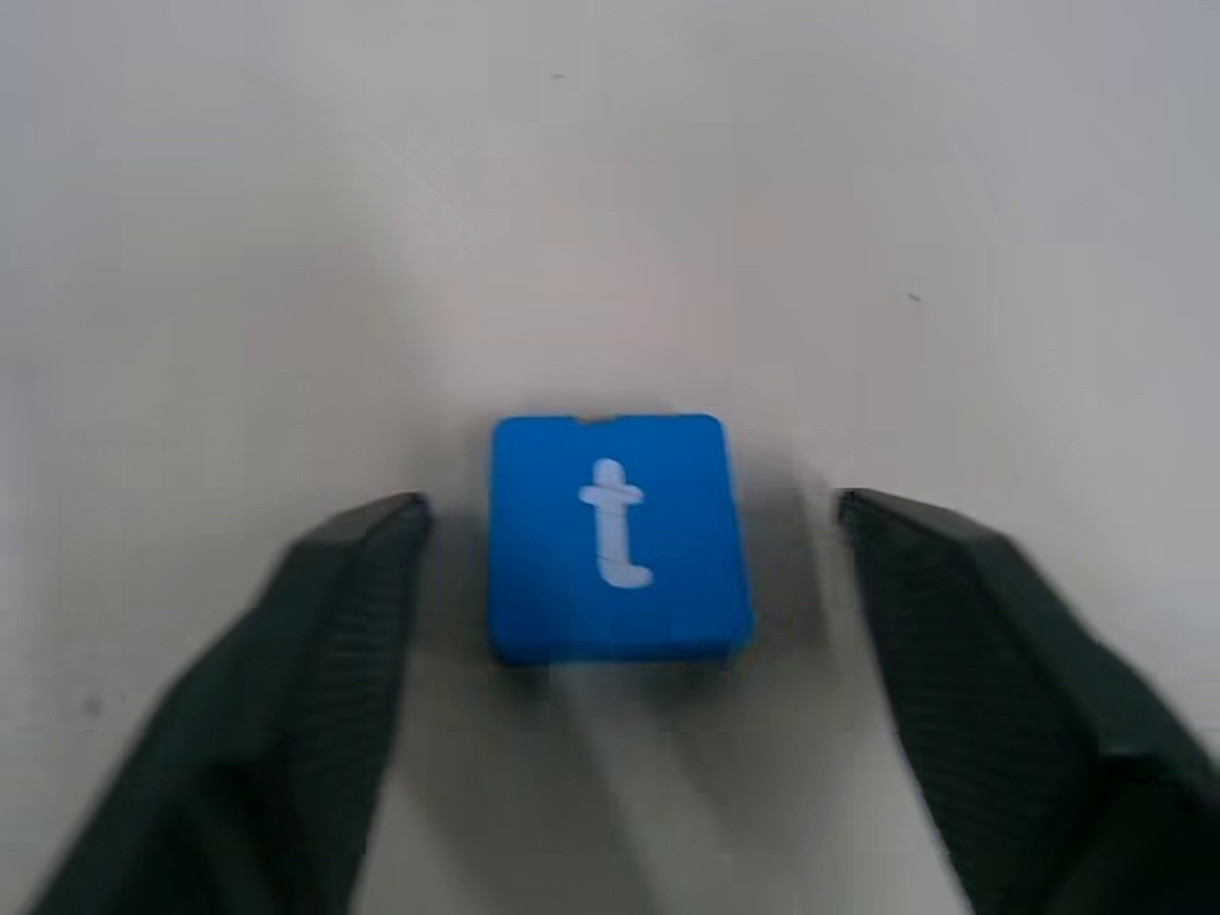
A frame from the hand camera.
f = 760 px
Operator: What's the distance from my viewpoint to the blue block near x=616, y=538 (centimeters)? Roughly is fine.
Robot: 9
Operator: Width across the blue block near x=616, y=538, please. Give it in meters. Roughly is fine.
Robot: 0.03
